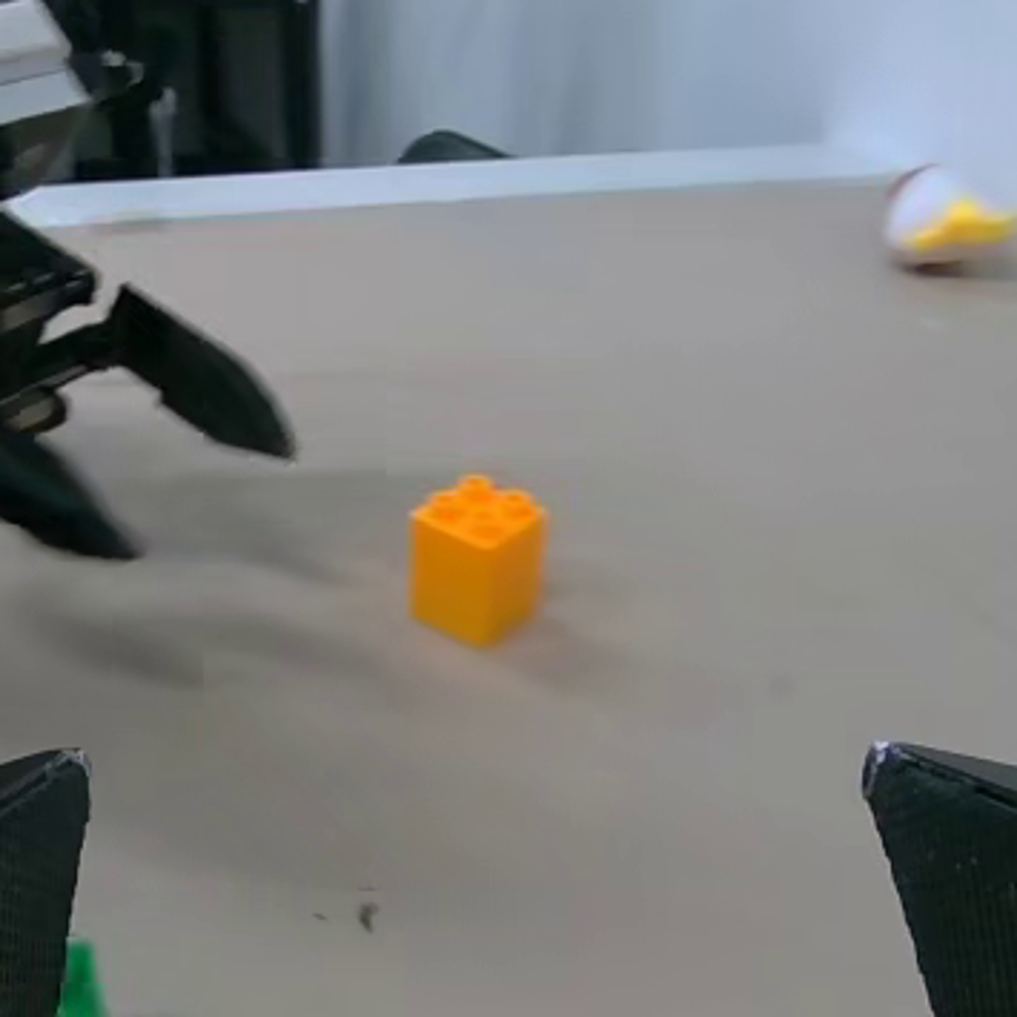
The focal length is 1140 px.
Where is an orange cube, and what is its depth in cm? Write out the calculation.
Position in the image: (479, 534)
Endpoints: (478, 476), (478, 643)
Apparent span = 643 - 476 = 167 px
True span ≈ 5.0 cm
Distance from the camera = focal length * true span / apparent span = 1140 * 5.0 / 167 = 34.1 cm
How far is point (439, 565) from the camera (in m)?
0.339
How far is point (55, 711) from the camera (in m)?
0.315
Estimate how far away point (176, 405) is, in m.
0.358
